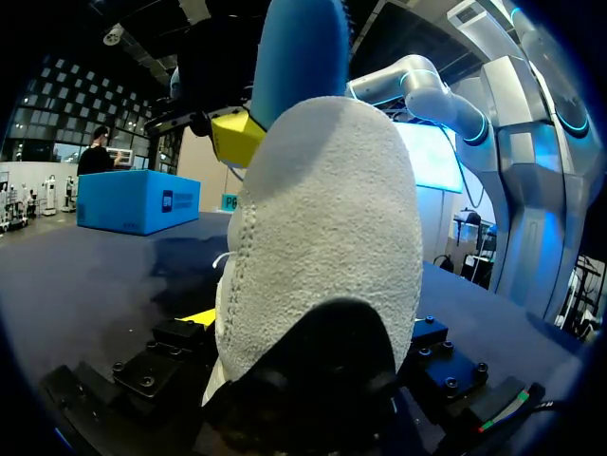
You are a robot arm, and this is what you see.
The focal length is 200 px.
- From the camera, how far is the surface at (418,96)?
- 0.330 metres, roughly.
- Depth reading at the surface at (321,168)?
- That's 0.072 metres.
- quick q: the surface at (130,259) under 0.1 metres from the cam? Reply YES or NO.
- NO
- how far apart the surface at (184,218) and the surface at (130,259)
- It comes to 0.375 metres.
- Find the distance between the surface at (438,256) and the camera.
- Around 2.280 metres.
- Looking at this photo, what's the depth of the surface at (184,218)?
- I'd say 0.551 metres.
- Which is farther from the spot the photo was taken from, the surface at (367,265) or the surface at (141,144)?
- It would be the surface at (141,144).
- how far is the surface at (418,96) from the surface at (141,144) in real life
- They're about 6.405 metres apart.
